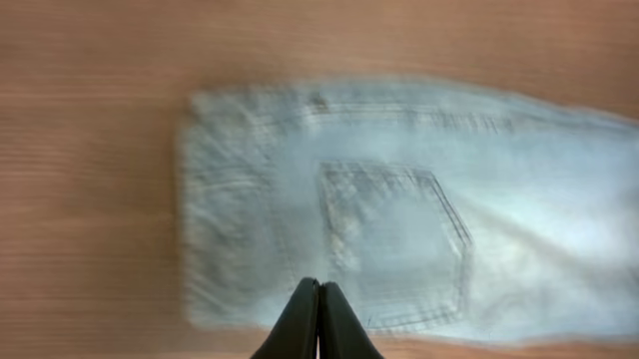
How far does the shorts @ [399, 230] sit to either side of the jaws, in cm? Roughly is fine. Count right as positive.
+7

What's the range from the camera to the shorts @ [399, 230], in cm? Roughly is fine.
30

